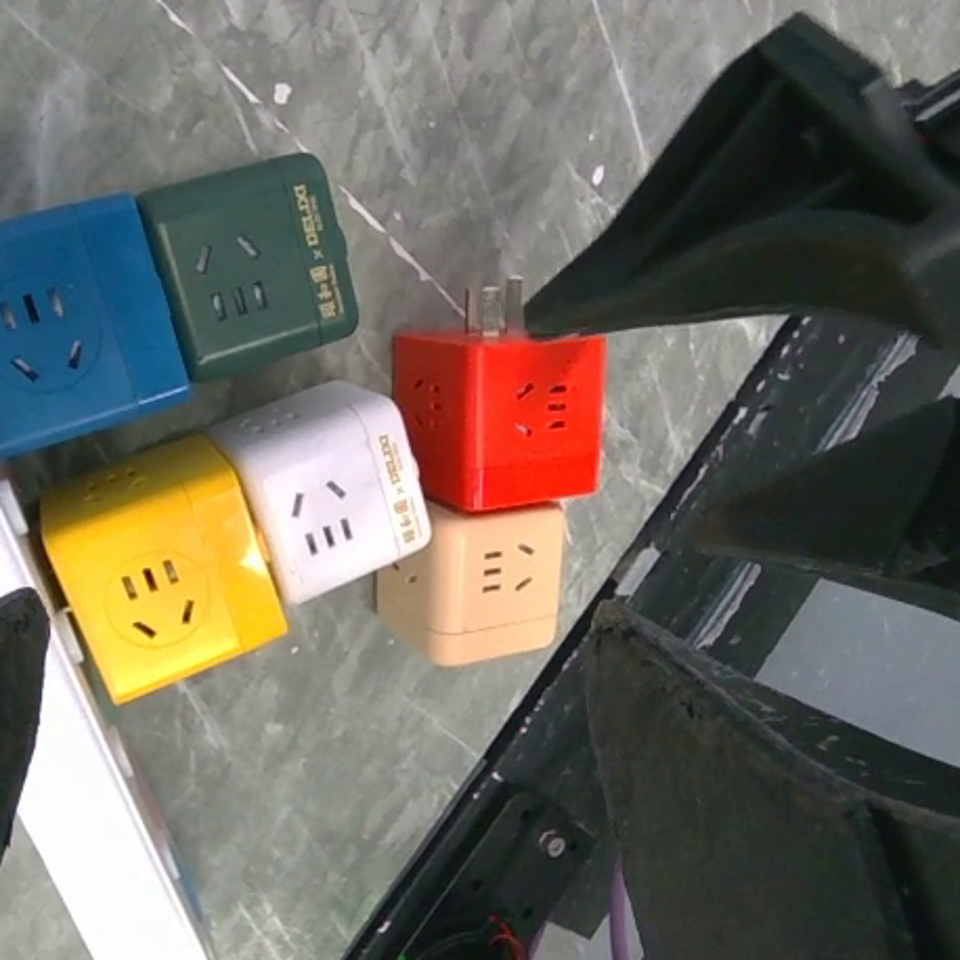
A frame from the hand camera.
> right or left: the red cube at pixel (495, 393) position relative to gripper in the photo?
right
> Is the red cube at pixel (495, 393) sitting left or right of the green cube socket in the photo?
right
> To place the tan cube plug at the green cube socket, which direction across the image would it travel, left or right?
left
